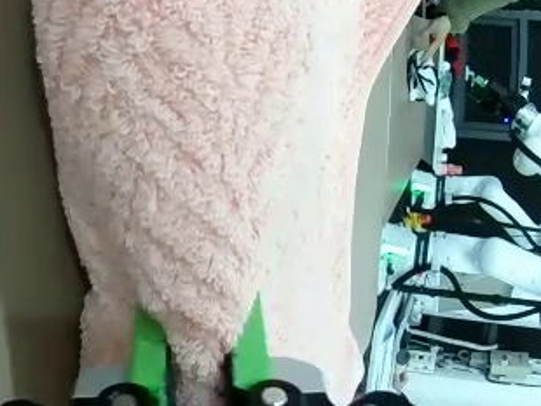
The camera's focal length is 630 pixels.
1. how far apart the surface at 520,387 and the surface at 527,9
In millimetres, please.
Around 2879 millimetres, point to point.
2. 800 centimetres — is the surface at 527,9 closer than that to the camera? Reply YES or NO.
YES
